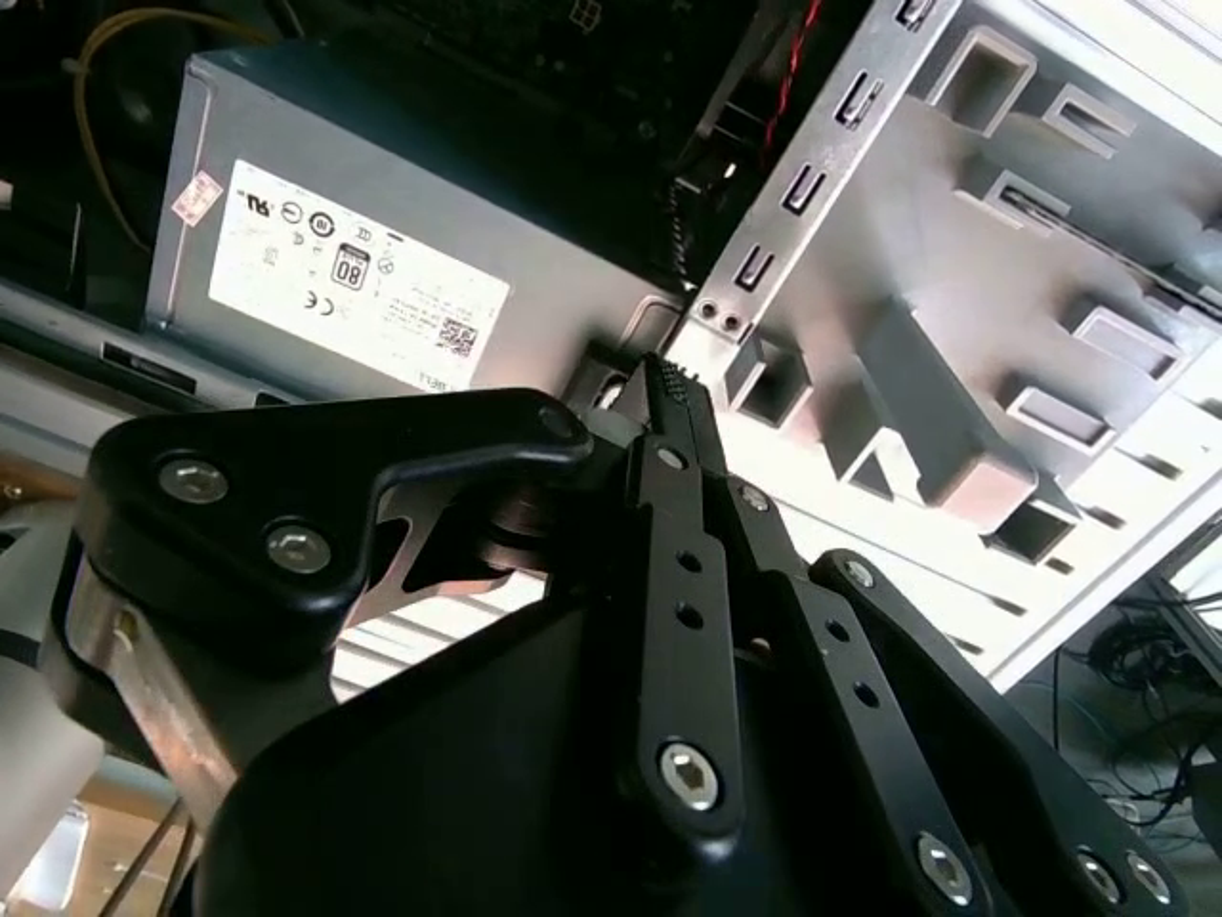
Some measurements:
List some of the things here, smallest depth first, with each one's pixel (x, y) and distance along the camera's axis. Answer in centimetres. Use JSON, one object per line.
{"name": "black cable", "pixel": [1142, 652], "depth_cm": 157.6}
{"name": "black cable", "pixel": [1194, 711], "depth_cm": 166.7}
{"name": "black cable", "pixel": [1179, 791], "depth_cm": 174.5}

